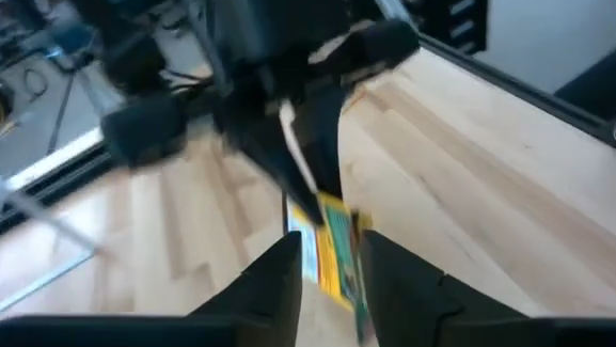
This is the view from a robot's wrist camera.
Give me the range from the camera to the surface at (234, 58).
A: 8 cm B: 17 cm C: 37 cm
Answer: B
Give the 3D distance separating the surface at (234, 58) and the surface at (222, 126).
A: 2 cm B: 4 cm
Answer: B
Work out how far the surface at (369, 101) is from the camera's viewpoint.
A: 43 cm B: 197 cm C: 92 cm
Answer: A
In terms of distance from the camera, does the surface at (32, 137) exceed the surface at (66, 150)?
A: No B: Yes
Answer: B
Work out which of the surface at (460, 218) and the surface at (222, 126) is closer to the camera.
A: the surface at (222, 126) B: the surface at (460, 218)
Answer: A
